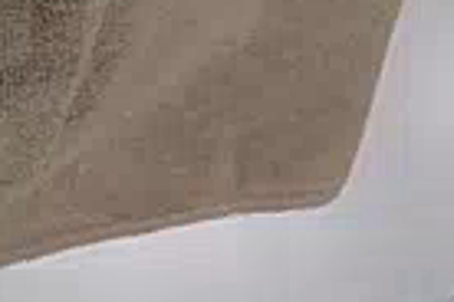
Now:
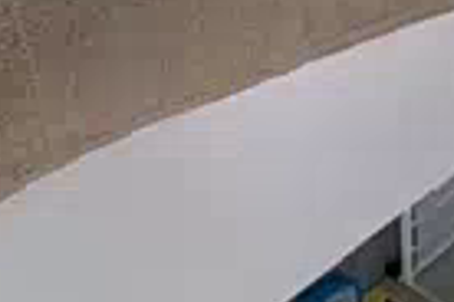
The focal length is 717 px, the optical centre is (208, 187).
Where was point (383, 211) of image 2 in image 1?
out of view
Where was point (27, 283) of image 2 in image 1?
out of view
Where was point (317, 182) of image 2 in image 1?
out of view
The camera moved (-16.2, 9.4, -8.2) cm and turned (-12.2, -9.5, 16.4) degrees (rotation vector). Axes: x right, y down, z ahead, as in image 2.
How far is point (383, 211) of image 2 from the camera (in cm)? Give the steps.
Match in image 1: out of view, so can't triangulate
Estimated depth ≈ 53.5 cm
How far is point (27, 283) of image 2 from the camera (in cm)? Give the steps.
Match in image 1: out of view, so can't triangulate
Estimated depth ≈ 36.8 cm
